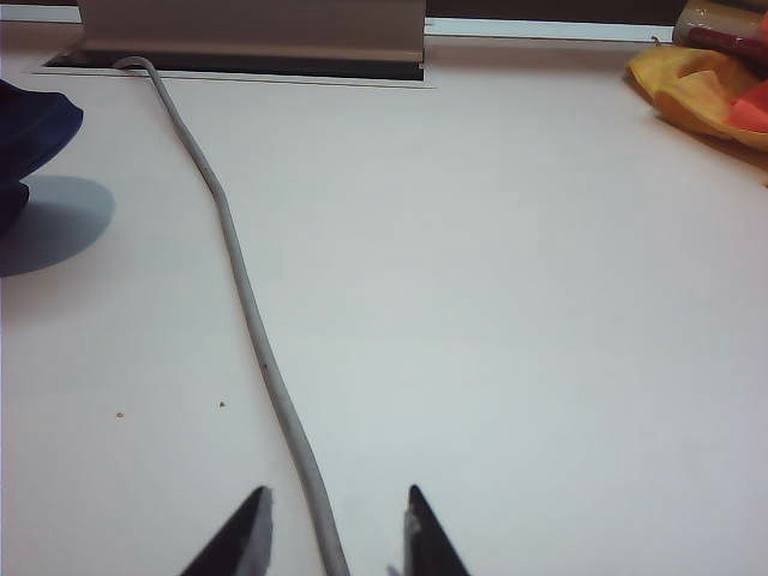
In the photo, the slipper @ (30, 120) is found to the left of the gripper.
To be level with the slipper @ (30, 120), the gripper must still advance 20.6 cm.
